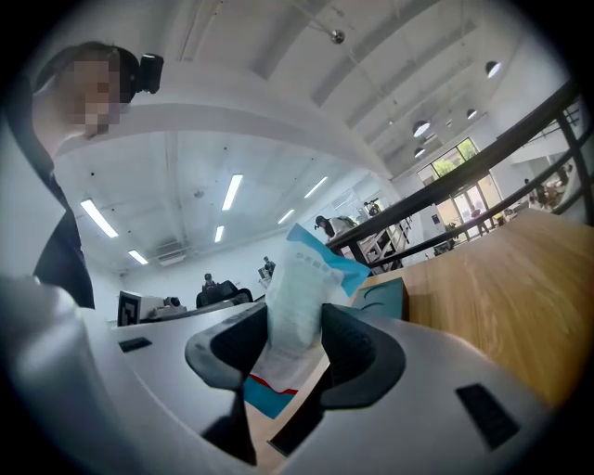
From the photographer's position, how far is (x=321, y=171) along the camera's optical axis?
215.64 inches

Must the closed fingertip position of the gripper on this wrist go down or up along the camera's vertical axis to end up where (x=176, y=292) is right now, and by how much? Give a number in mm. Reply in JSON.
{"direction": "down", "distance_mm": 2051}

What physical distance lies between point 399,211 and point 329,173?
18.936 ft

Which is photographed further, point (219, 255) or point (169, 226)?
point (219, 255)

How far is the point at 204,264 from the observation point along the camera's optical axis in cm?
505.2

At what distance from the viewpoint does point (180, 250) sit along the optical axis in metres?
4.262

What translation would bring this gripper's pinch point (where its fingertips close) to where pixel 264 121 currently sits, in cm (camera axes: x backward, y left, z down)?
(-92.3, 28.3, -107.4)

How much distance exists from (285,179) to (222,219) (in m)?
2.812

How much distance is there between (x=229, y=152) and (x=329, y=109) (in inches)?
107.38

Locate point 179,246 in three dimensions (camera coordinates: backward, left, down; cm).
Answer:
(-428.2, 429.6, 39.2)

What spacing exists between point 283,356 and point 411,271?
0.620 m

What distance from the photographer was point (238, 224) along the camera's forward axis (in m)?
5.815

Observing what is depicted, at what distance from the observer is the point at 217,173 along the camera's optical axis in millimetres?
3114

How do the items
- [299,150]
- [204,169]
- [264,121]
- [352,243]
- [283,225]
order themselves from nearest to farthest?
[352,243], [264,121], [204,169], [299,150], [283,225]

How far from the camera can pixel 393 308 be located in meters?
0.260

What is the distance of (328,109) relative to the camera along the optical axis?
282.3cm

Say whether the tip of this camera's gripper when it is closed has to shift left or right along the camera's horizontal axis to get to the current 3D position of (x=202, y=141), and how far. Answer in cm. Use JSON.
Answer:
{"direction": "left", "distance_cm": 181.9}

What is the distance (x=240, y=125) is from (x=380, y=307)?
1.459 meters

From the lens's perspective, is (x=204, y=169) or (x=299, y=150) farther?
(x=299, y=150)

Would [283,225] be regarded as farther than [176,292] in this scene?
Yes

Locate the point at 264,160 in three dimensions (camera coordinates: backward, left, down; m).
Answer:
(-3.621, 0.888, -2.128)

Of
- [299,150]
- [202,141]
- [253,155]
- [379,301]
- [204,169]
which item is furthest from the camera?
[299,150]

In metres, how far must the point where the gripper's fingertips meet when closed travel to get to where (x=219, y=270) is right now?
6.286

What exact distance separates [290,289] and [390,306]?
31.3 cm

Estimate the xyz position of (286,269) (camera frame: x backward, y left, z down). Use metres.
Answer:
(-0.103, 0.008, 0.025)

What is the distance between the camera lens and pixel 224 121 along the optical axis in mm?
844

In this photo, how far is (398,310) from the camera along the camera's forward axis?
0.802ft
